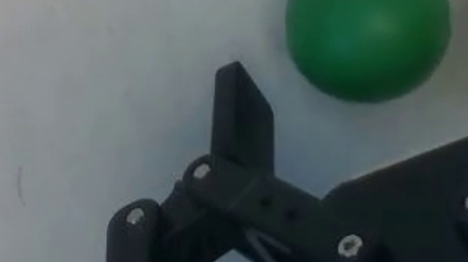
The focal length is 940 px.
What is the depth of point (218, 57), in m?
0.29
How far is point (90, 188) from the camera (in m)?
0.31
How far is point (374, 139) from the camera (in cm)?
30.6
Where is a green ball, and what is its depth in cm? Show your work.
Pixel: (368, 20)
Opposite edges: (286, 22), (450, 22)
Size in the image = 450 − 286 = 164 px
Physical size ≈ 4.3 cm
Depth = focal length × physical size / size in the image = 940 × 4.3 / 164 = 24.6 cm
